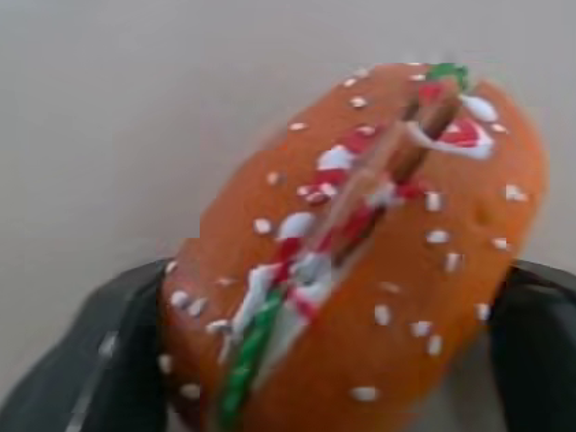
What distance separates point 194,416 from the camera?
2.81 inches

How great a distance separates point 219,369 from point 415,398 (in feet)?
0.08

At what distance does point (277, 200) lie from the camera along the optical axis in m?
0.08

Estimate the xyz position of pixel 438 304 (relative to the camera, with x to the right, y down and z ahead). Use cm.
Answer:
(2.0, 1.2, 7.0)

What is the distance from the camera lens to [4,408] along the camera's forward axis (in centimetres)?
6.1

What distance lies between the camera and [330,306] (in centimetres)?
6.7

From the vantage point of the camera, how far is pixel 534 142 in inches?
3.43

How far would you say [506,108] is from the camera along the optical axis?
0.288ft

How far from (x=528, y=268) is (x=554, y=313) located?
0.01m

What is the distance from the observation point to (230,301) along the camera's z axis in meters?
0.07

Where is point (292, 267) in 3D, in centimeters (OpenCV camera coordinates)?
(0.1, 0.7, 7.0)

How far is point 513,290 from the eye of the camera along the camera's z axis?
0.08 m

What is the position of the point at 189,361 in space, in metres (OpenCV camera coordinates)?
(-0.013, 0.019, 0.071)

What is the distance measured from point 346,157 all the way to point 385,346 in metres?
0.03

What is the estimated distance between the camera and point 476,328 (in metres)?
0.07

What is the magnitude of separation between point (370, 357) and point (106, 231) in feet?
0.22

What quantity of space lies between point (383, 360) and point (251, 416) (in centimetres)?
1.8

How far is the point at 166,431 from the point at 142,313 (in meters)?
0.02
